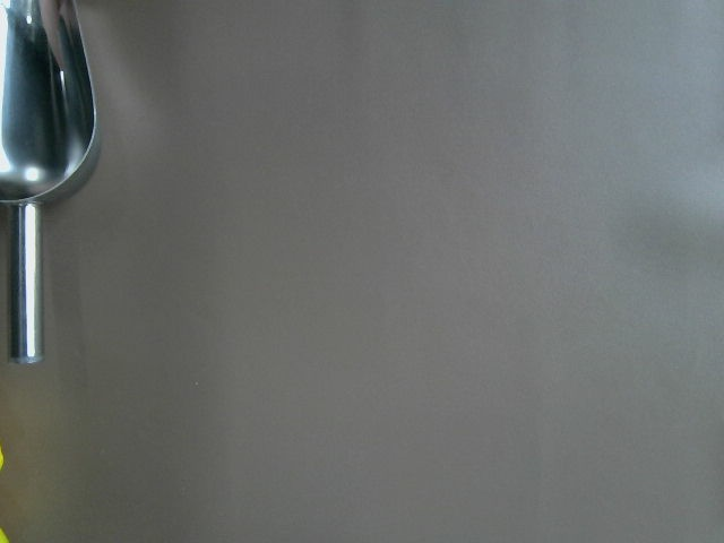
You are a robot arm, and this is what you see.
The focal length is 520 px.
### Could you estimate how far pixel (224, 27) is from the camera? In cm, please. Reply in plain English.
The range from the camera to pixel (224, 27) is 34.7 cm.

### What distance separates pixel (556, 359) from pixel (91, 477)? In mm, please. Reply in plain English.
A straight line from pixel (556, 359) to pixel (91, 477) would be 335 mm long.

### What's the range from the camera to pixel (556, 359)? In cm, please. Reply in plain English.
Measured from the camera, pixel (556, 359) is 36.8 cm away.

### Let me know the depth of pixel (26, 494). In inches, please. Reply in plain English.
Along the camera's viewing axis, pixel (26, 494) is 14.2 in out.

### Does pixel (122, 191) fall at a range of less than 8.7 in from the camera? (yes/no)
no

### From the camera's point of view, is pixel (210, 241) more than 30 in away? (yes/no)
no

